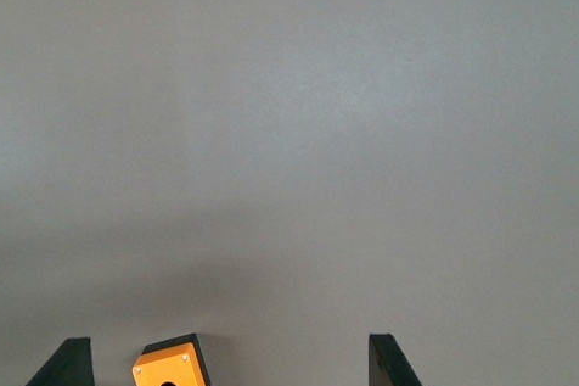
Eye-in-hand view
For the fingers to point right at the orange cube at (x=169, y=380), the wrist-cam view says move down.
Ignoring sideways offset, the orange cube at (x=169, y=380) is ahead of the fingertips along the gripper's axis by 14.6 inches.
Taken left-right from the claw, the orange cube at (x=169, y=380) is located 3.8 inches to the left.
